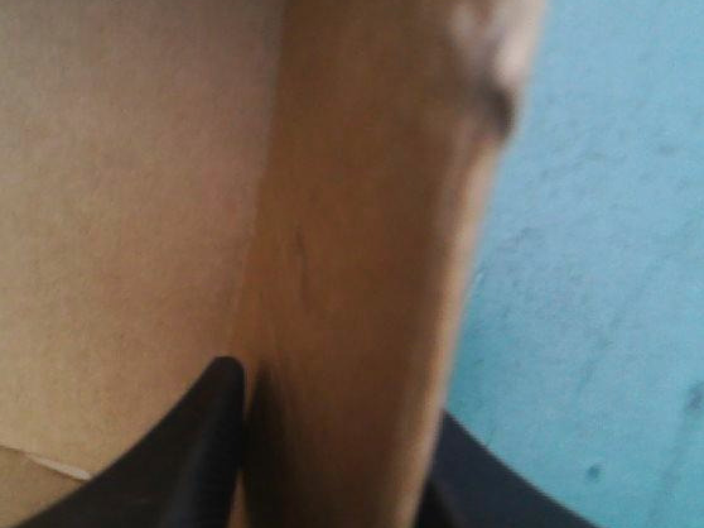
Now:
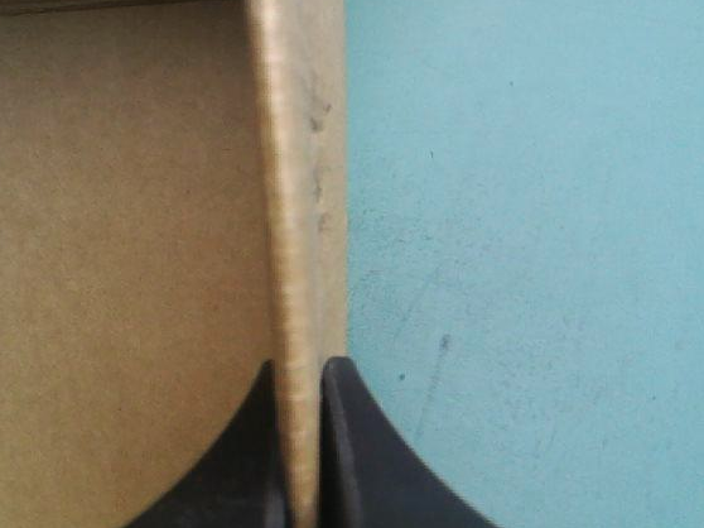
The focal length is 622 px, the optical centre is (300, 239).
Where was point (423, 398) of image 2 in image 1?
[633, 522]
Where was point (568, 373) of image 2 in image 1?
out of view
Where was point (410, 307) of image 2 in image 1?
[616, 319]
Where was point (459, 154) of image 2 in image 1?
out of view
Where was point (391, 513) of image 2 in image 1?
on the gripper
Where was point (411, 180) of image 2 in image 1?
out of view
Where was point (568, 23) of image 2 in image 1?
out of view
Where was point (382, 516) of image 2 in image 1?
on the gripper
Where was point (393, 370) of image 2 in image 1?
[568, 461]
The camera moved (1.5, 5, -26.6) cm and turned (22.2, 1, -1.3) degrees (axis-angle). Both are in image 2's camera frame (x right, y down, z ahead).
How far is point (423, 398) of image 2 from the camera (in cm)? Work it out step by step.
Same point in image 1: (633, 522)
Lens distortion: small
With the camera's turn undone = (633, 522) rotated by (-22.2, -1, 1.3) degrees = (713, 903)
Shift in y = 903 − 398 = 505 px
Pixels from centre = 903 − 239 = 664 px
Depth = (focal length × move down − pixels from centre × move ahead) / shift = (622 × 5 − 664 × (-26.6)) / 505 = (3110 − (-17662.4)) / 505 = 20772.4 / 505 = 41.1 cm
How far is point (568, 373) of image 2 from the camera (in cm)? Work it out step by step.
Same point in image 1: out of view, so can't triangulate
Depth ≈ 41.0 cm
